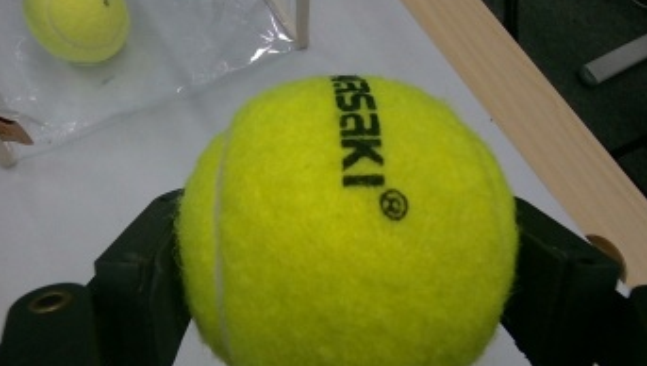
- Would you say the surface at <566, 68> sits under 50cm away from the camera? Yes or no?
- No.
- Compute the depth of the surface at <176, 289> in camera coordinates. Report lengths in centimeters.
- 7.8cm.
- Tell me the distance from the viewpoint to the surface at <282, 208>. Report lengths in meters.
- 0.062m.
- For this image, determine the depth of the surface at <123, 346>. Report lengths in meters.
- 0.068m.
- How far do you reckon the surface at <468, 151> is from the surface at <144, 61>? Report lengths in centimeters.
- 31.5cm.
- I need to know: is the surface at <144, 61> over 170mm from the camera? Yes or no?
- Yes.
